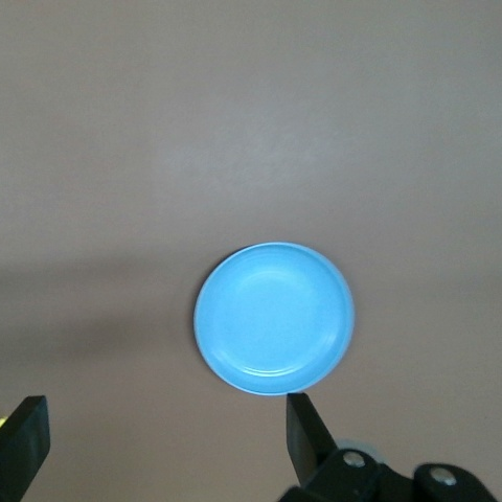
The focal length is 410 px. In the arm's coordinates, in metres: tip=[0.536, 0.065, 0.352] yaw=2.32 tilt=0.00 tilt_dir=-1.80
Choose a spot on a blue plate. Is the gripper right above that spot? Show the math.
Blue plate: at (274, 314)
Spot straight below the gripper: (184, 267)
Error right in the image: about 0.116 m
Error up in the image: about -0.062 m
Image right, in the arm's axes = (cos(yaw), sin(yaw)) = (cos(2.32), sin(2.32)) = (-0.681, 0.732)
Image up, in the arm's axes = (-sin(yaw), cos(yaw)) = (-0.732, -0.681)
Move = error right * image right + error up * image up = 0.116 * (-0.681, 0.732) + (-0.062) * (-0.732, -0.681) = (-0.034, 0.127) m
New position = tip + move = (0.536, 0.065) + (-0.034, 0.127) = (0.502, 0.192) m
Distance to move = sqrt((-0.034)^2 + 0.127^2) = 0.131 m
Lined up (within 0.02 m)? 0.131 >= 0.02, so no
